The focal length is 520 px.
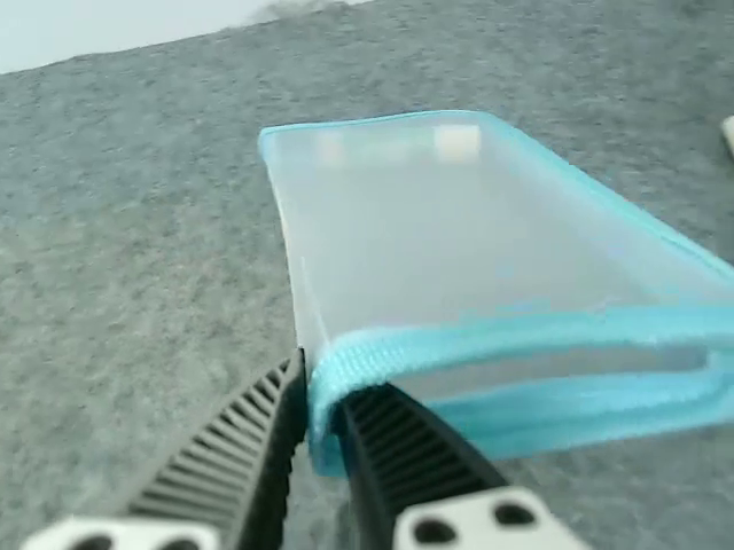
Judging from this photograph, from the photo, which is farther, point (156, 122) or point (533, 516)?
point (156, 122)

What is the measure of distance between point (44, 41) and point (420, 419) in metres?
0.438

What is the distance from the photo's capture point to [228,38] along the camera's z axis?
405 mm

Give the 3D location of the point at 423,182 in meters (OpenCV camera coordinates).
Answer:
(0.029, -0.047, 0.256)

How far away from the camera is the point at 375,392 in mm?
112

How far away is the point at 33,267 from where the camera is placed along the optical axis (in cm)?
26.8

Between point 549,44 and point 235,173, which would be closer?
point 235,173

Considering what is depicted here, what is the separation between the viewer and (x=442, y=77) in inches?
13.78

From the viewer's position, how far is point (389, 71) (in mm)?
359

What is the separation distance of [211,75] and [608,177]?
27.5 centimetres

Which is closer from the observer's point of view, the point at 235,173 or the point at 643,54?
the point at 235,173

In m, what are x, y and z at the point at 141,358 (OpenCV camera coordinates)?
(-0.099, 0.036, 0.230)

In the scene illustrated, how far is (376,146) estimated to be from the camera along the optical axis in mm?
277

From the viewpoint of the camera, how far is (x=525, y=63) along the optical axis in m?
0.354

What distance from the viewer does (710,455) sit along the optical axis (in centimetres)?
18.6

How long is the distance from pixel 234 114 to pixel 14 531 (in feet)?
0.840

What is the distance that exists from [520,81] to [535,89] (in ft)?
0.043
